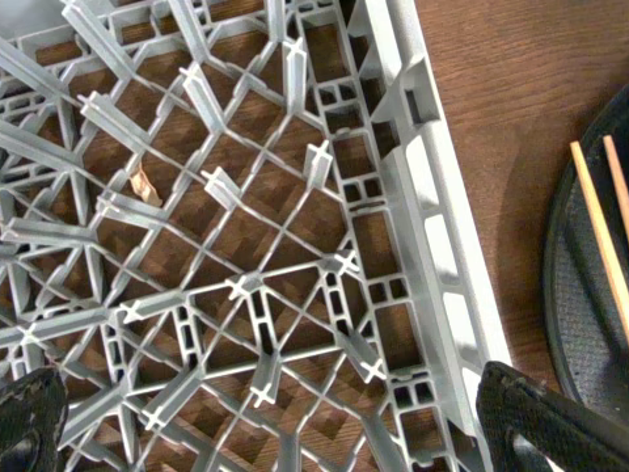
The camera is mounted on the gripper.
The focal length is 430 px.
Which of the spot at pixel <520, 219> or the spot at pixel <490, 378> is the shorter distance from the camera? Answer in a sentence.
Out of the spot at pixel <520, 219> and the spot at pixel <490, 378>, closest to the camera is the spot at pixel <490, 378>.
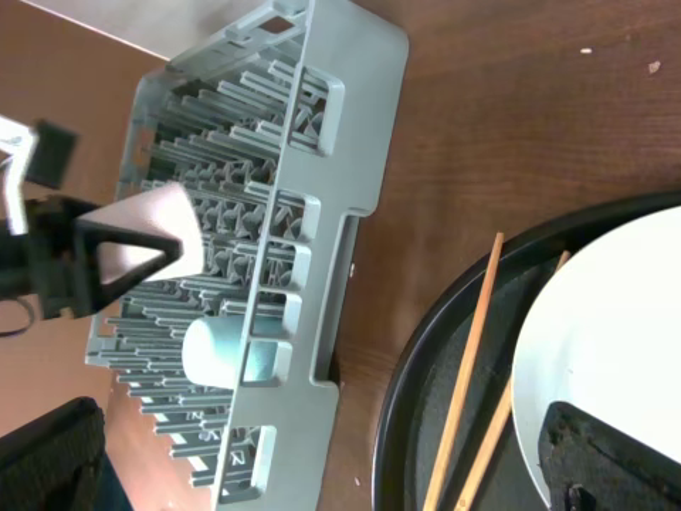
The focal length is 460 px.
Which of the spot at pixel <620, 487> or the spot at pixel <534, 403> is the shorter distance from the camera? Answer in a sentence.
Out of the spot at pixel <620, 487> and the spot at pixel <534, 403>, closest to the camera is the spot at pixel <620, 487>.
